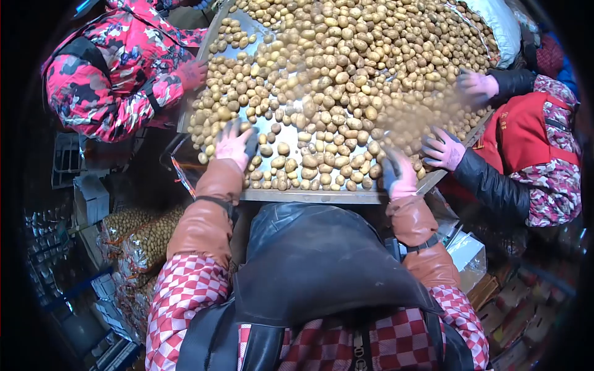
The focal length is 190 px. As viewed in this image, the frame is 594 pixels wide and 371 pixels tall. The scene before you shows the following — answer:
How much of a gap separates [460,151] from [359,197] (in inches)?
13.66

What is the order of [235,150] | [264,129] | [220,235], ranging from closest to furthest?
[220,235], [235,150], [264,129]

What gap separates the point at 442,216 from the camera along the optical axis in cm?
77.2

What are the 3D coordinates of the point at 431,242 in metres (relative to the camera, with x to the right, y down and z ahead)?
(0.270, 0.126, 0.344)

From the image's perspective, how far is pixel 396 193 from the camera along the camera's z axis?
0.395 metres

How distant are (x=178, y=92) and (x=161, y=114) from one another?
8.61 inches

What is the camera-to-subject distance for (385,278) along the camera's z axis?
0.586 ft

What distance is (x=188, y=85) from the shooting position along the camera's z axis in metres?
0.432

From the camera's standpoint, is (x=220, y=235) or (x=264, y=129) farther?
(x=264, y=129)

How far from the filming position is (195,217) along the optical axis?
32.0 centimetres

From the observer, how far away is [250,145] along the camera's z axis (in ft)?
1.628

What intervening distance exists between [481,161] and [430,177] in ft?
0.591

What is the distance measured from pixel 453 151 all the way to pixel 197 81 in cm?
79.1

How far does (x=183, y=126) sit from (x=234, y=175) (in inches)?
12.46

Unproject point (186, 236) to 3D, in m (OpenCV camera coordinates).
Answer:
(-0.215, 0.090, 0.275)

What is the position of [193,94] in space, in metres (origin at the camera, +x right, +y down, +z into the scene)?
(-0.384, -0.300, 0.487)

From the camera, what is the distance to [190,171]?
692mm

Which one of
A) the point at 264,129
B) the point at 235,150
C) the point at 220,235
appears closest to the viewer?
the point at 220,235

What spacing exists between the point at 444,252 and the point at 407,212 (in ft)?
0.424

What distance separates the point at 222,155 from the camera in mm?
472

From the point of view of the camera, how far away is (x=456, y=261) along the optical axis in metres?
0.590

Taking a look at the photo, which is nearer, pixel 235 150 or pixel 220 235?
pixel 220 235
